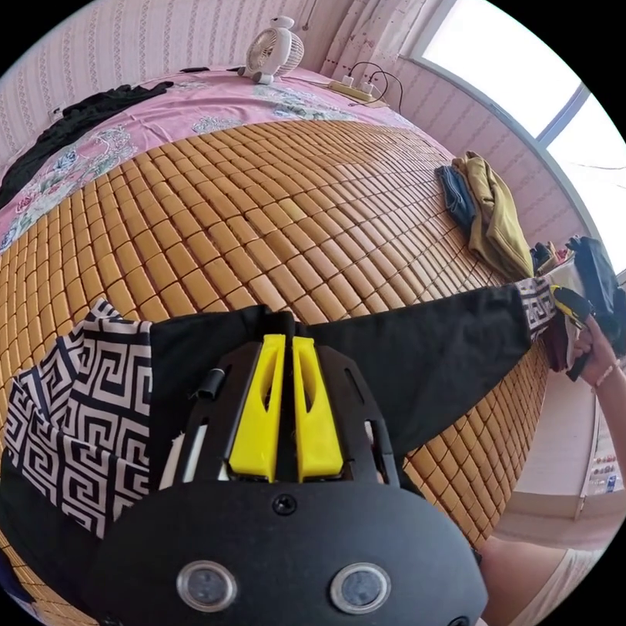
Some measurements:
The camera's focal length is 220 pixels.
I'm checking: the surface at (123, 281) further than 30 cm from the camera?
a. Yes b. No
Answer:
b.
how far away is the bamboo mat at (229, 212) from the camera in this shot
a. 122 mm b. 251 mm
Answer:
b.
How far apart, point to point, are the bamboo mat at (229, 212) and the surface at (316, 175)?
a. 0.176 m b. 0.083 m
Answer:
a.
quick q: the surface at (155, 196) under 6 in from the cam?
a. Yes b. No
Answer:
b.
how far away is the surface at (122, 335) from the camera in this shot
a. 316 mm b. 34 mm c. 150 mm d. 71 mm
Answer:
c.
